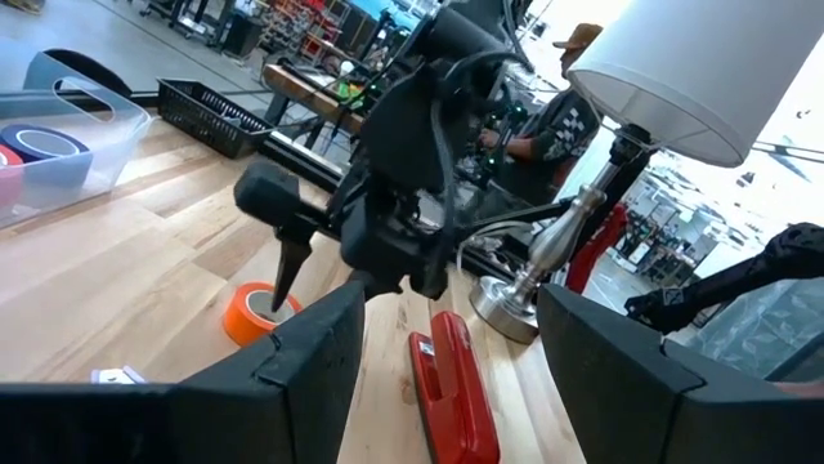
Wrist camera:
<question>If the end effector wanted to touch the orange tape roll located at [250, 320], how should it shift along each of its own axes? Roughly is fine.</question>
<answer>Go 14 centimeters left, 12 centimeters down and 19 centimeters forward.</answer>
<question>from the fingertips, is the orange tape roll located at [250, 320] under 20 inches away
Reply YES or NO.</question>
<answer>YES</answer>
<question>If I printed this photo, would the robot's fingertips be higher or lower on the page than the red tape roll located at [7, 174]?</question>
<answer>In the photo, the robot's fingertips appear lower than the red tape roll located at [7, 174].</answer>
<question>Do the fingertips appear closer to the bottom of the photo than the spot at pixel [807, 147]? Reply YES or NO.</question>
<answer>YES.</answer>
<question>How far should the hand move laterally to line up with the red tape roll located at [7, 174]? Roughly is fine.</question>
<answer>Approximately 29 centimeters left.</answer>
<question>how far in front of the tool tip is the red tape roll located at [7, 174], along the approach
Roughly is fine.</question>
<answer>About 18 centimeters along the axis.</answer>
